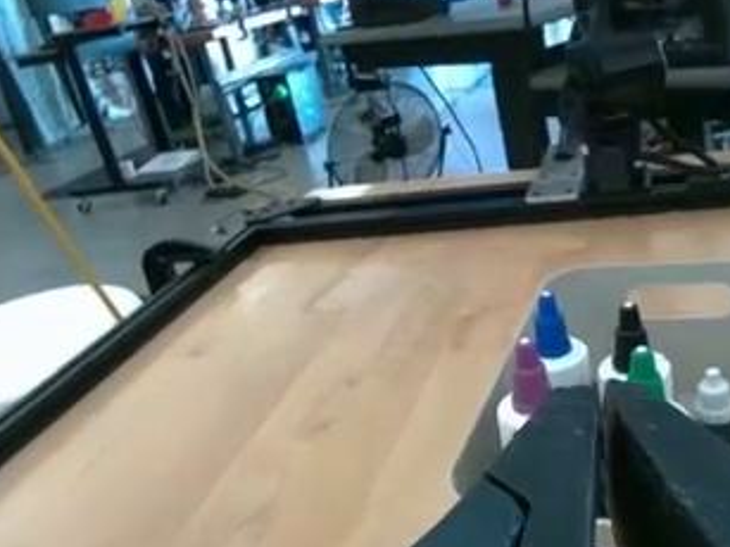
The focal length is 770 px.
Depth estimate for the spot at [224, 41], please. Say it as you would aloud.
Four hundred seventeen centimetres

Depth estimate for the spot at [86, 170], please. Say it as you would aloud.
Four hundred forty-four centimetres

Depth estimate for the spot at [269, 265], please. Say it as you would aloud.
Seventy-eight centimetres

